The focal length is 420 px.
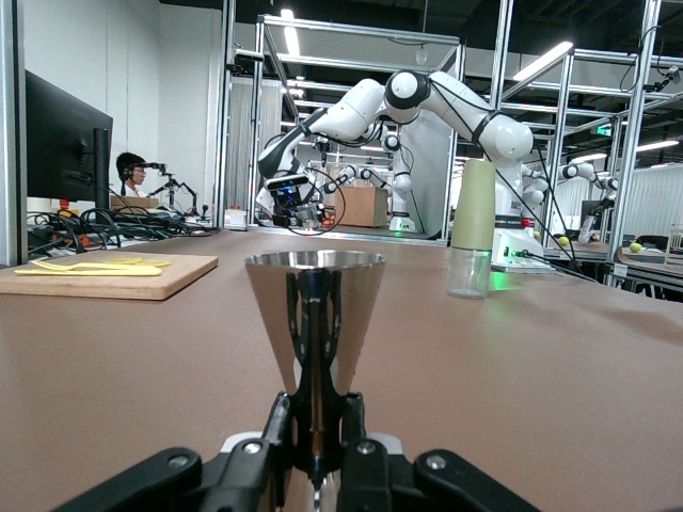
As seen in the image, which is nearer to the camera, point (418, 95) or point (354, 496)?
point (354, 496)

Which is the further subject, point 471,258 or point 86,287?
point 471,258

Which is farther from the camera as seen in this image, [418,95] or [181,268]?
[418,95]

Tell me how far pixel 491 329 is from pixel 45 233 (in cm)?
88.4

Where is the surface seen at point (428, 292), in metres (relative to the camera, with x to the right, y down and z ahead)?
(0.145, 0.056, 0.720)

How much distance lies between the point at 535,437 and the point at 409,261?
0.924m

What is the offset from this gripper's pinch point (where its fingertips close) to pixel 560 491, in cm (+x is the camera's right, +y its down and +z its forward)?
(11.9, 5.4, 4.2)

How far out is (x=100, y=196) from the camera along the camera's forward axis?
4.327ft

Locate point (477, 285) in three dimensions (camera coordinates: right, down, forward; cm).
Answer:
(22.5, 4.2, 70.0)

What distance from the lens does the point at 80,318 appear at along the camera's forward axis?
430 mm

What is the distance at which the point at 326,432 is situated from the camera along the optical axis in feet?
0.430

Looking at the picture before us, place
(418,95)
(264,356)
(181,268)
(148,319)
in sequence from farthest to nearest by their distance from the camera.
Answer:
(418,95) → (181,268) → (148,319) → (264,356)

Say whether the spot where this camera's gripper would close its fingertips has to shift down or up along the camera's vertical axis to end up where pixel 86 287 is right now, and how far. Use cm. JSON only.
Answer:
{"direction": "up", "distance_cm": 2.8}

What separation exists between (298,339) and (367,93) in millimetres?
1098

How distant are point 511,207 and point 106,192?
1.245 m

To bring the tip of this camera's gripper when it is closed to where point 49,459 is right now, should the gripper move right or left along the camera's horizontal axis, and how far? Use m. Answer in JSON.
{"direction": "left", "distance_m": 0.136}

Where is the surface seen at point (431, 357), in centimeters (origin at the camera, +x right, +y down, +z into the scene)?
(8.2, 9.3, 39.3)

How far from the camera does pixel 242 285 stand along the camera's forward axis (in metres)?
0.665

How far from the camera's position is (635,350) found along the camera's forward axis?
461mm

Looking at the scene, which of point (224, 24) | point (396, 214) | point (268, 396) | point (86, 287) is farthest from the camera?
point (396, 214)

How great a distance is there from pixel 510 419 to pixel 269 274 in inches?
9.26

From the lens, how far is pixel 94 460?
205mm

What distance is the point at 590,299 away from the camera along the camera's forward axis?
77.7 centimetres

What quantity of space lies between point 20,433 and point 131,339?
0.159 meters

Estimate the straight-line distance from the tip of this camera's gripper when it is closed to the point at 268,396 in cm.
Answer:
13.6

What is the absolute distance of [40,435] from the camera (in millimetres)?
222

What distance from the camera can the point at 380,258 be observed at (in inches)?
5.16
